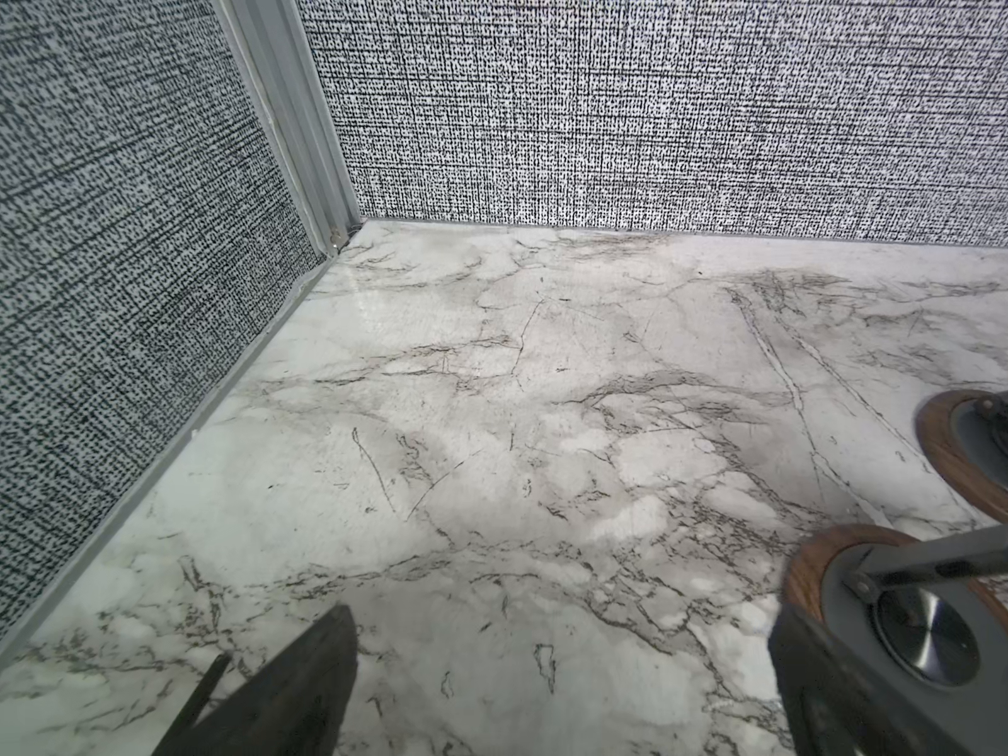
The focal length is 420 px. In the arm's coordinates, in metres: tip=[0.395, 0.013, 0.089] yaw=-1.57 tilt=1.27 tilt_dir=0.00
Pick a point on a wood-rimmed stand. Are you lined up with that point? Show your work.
Wood-rimmed stand: at (908, 629)
Where the gripper would land if it went straight down: (557, 719)
Gap right in the picture ≈ 0.136 m
Gap up in the picture ≈ 0.024 m
Picture right, in the arm's axes = (cos(yaw), sin(yaw)) = (cos(-1.57), sin(-1.57)) = (0.001, -1.000)
Picture up, in the arm's axes = (-sin(yaw), cos(yaw)) = (1.000, 0.001)
Move = gap right × picture right + gap up × picture up = 0.136 × (0.001, -1.000) + 0.024 × (1.000, 0.001) = (0.024, -0.136) m
Target = tip + move = (0.395, 0.013) + (0.024, -0.136) = (0.419, -0.123) m
Distance to move = √(0.024² + (-0.136)²) = 0.138 m
Lined up (within 0.02 m)? 0.138 ≥ 0.02, so no
